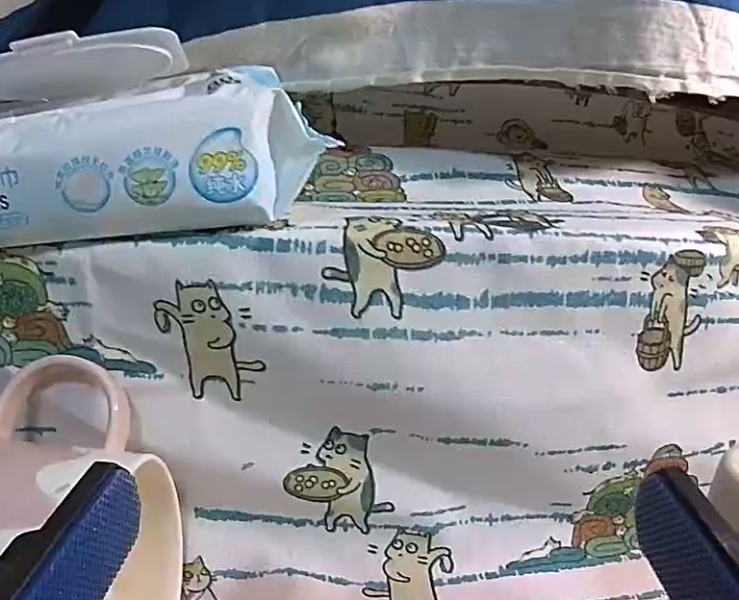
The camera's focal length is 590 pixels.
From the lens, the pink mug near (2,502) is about 6.2 in away.
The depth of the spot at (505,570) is 9.7 in.
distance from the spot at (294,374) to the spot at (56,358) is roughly 3.7 in
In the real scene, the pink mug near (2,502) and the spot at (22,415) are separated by 2.7 in, point to point.
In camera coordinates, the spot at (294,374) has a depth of 8.9 in.
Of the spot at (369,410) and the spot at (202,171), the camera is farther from the spot at (369,410).
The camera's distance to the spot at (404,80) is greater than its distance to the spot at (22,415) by 2.4 in.
